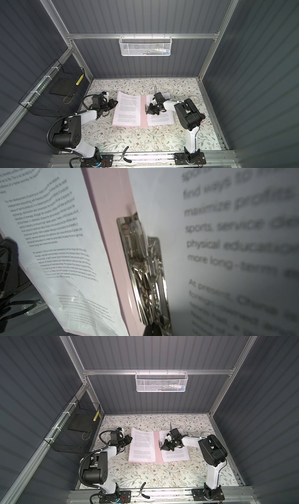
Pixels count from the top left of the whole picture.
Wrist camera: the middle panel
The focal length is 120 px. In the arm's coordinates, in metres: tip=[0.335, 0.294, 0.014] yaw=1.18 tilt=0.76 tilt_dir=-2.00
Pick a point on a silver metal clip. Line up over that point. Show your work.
Silver metal clip: pixel (146, 271)
Going straight down, the gripper lands at: (154, 329)
Error right in the image ≈ -0.008 m
Error up in the image ≈ 0.048 m
Image right, in the arm's axes = (cos(yaw), sin(yaw)) = (cos(1.18), sin(1.18)) = (0.381, 0.925)
Image up, in the arm's axes = (-sin(yaw), cos(yaw)) = (-0.925, 0.381)
Move = error right · image right + error up · image up = -0.008 · (0.381, 0.925) + 0.048 · (-0.925, 0.381) = (-0.047, 0.011) m
Goal = tip + move = (0.335, 0.294) + (-0.047, 0.011) = (0.288, 0.305) m
Distance to move = √((-0.047)² + 0.011²) = 0.048 m
Already lined up (within 0.02 m)? 0.048 ≥ 0.02, so no
